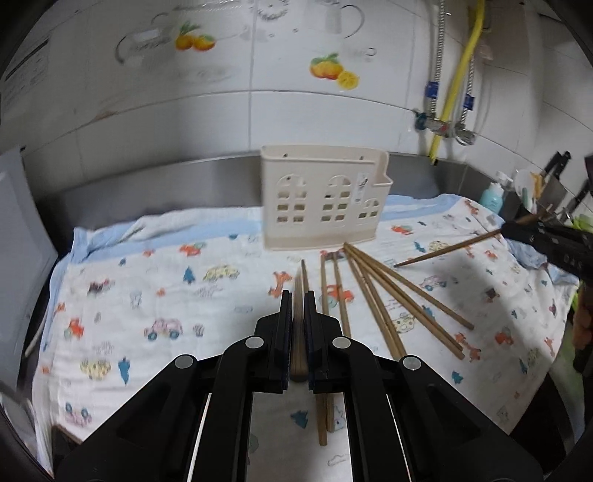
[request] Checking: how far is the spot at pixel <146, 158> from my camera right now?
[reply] I'd say 311 millimetres.
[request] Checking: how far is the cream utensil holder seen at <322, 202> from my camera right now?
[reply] I'd say 305 millimetres.
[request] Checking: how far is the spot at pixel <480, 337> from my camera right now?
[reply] I'd say 221 millimetres.
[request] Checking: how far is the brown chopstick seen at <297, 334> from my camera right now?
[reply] I'd say 117 millimetres.
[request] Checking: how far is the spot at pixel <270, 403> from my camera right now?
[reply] I'd say 170 millimetres.
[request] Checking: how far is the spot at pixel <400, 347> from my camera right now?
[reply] I'd say 218 millimetres.
